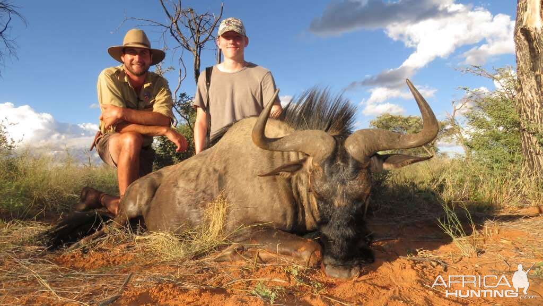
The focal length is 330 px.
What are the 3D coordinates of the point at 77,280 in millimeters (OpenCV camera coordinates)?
(-1510, 987, 2549)

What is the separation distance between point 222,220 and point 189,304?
1.26 meters

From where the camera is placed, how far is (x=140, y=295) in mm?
2154

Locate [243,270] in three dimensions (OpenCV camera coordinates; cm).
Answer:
(-22, 94, 262)

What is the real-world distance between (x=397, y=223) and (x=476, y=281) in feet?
5.47

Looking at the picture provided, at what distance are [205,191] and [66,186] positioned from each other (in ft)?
13.2

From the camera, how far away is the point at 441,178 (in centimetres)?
569

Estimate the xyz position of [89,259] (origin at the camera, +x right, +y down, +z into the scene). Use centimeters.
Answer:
(-174, 102, 314)

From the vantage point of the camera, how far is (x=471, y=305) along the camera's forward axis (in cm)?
217

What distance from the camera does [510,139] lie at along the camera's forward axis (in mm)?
5512

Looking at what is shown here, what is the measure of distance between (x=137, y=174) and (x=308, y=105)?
2.51 meters

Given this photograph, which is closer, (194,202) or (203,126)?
(194,202)

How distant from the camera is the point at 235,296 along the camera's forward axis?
2.15 metres

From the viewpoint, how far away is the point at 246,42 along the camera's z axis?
199 inches

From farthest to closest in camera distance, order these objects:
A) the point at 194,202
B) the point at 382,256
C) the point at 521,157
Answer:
1. the point at 521,157
2. the point at 194,202
3. the point at 382,256

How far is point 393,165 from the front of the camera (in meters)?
3.04

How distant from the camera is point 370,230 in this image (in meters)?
3.96

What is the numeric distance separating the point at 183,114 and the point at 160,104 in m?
4.76

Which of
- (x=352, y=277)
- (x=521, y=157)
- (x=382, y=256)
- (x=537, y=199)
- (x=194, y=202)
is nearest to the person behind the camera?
(x=352, y=277)

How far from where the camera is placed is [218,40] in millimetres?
5027

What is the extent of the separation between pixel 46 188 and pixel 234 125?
393cm

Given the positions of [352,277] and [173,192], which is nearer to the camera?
[352,277]
